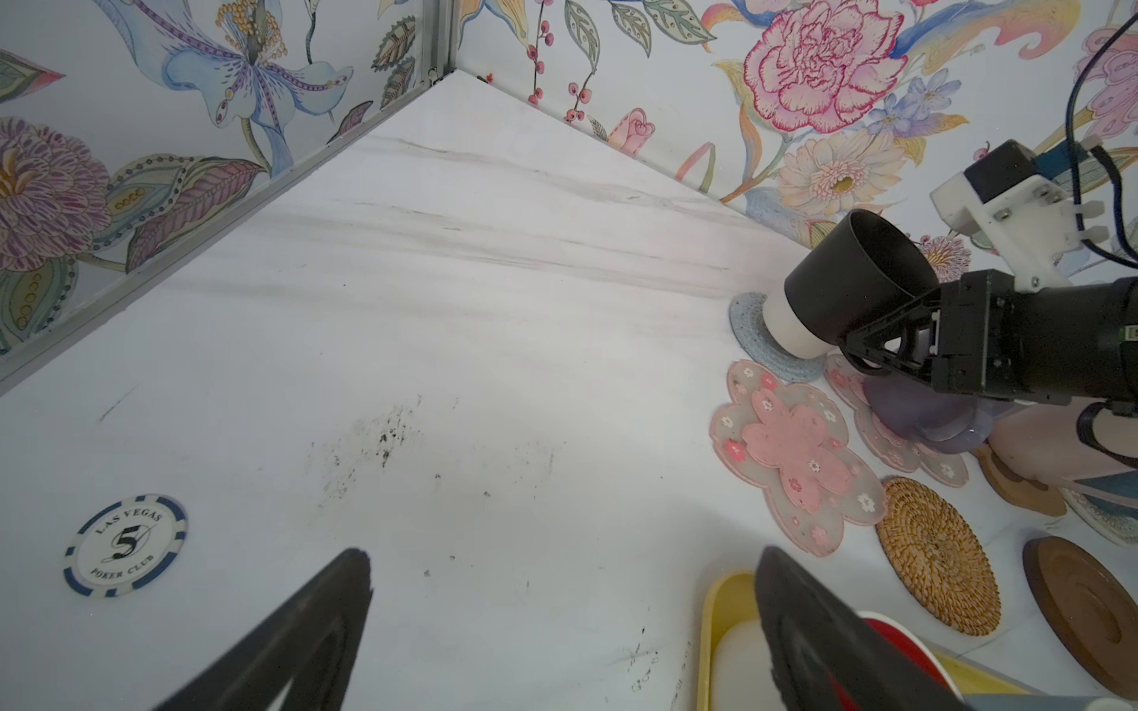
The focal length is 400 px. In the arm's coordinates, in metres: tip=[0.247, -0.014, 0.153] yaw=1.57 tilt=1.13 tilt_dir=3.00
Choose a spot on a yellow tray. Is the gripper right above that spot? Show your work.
Yellow tray: pixel (729, 603)
Spot straight below the gripper: (478, 627)
Error right in the picture ≈ 0.148 m
Error up in the picture ≈ 0.011 m
Picture right, in the arm's axes = (cos(yaw), sin(yaw)) = (cos(1.57), sin(1.57)) = (0.001, 1.000)
Picture up, in the arm's axes = (-sin(yaw), cos(yaw)) = (-1.000, 0.001)
Move = error right × picture right + error up × picture up = 0.148 × (0.001, 1.000) + 0.011 × (-1.000, 0.001) = (-0.011, 0.148) m
New position = tip + move = (0.247, -0.014) + (-0.011, 0.148) = (0.236, 0.134) m
Distance to move = √((-0.011)² + 0.148²) = 0.148 m
Lined up (within 0.02 m)? 0.148 ≥ 0.02, so no
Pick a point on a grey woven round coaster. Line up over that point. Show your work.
Grey woven round coaster: pixel (792, 368)
Spot straight below the gripper: (478, 627)
Error right in the picture ≈ 0.278 m
Error up in the picture ≈ 0.196 m
Picture right, in the arm's axes = (cos(yaw), sin(yaw)) = (cos(1.57), sin(1.57)) = (0.001, 1.000)
Picture up, in the arm's axes = (-sin(yaw), cos(yaw)) = (-1.000, 0.001)
Move = error right × picture right + error up × picture up = 0.278 × (0.001, 1.000) + 0.196 × (-1.000, 0.001) = (-0.196, 0.278) m
New position = tip + move = (0.247, -0.014) + (-0.196, 0.278) = (0.051, 0.264) m
Distance to move = √((-0.196)² + 0.278²) = 0.340 m
Already lined up (within 0.02 m)? 0.340 ≥ 0.02, so no
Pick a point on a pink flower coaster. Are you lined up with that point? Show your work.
Pink flower coaster: pixel (780, 435)
Spot straight below the gripper: (478, 627)
Error right in the picture ≈ 0.239 m
Error up in the picture ≈ 0.128 m
Picture right, in the arm's axes = (cos(yaw), sin(yaw)) = (cos(1.57), sin(1.57)) = (0.001, 1.000)
Picture up, in the arm's axes = (-sin(yaw), cos(yaw)) = (-1.000, 0.001)
Move = error right × picture right + error up × picture up = 0.239 × (0.001, 1.000) + 0.128 × (-1.000, 0.001) = (-0.128, 0.239) m
New position = tip + move = (0.247, -0.014) + (-0.128, 0.239) = (0.119, 0.225) m
Distance to move = √((-0.128)² + 0.239²) = 0.271 m
Lined up (within 0.02 m)? 0.271 ≥ 0.02, so no
